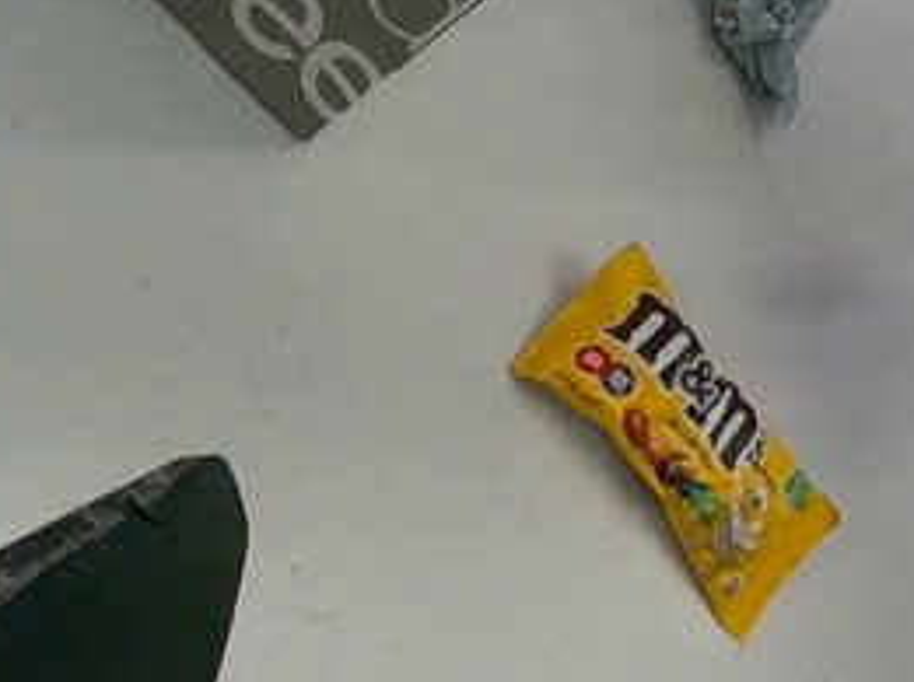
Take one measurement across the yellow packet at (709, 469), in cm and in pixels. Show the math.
True span ≈ 12.8 cm
Opposite edges: (570, 302), (792, 568)
Span in pixels = √((792 − 570)² + (568 − 302)²) = 346 px
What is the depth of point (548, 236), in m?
0.487
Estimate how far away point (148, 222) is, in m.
0.375
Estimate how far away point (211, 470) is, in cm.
14.4
